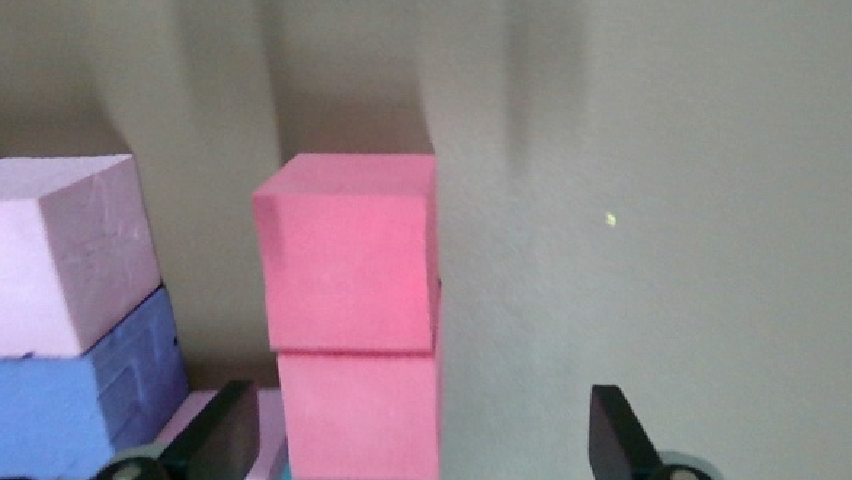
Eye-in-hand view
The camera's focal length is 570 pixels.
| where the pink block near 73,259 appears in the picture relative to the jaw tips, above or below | Above. |
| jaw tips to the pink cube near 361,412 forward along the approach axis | 4 centimetres. |
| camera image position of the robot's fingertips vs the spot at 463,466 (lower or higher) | Higher. |
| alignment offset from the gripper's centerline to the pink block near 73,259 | Left: 13 centimetres; up: 4 centimetres. |
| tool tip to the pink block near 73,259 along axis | 4 centimetres. |
